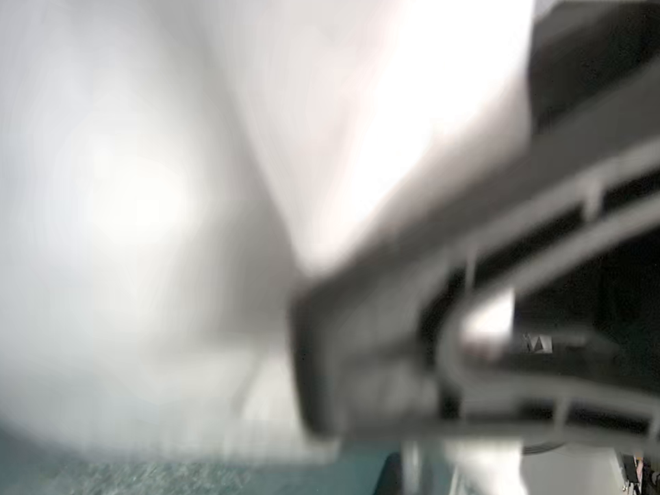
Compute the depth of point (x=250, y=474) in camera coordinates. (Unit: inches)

approximately 10.2 in

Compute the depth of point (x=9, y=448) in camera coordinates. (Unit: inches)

approximately 7.8 in

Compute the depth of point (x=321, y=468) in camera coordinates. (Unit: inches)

approximately 11.4 in

